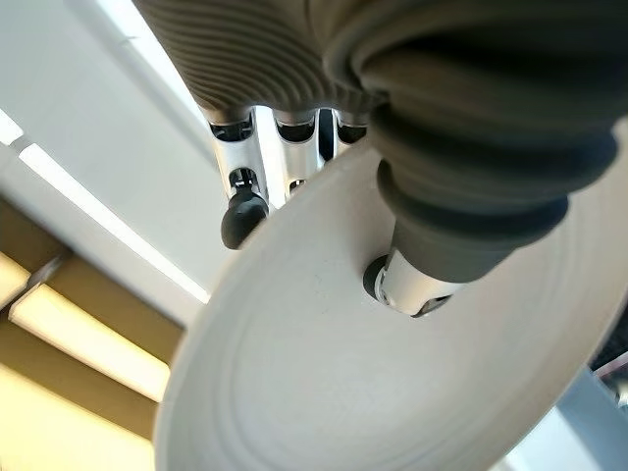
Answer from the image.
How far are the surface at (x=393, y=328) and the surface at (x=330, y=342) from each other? 3.4 cm
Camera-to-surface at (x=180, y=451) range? 10.9 cm
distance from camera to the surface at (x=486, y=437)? 19.4 cm
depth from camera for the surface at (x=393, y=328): 14.9 cm
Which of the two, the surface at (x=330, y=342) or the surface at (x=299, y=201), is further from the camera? The surface at (x=330, y=342)
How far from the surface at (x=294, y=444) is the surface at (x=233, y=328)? 8.4 cm
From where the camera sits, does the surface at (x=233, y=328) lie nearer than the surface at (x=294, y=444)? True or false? True
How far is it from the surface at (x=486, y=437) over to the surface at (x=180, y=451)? 18.2 cm
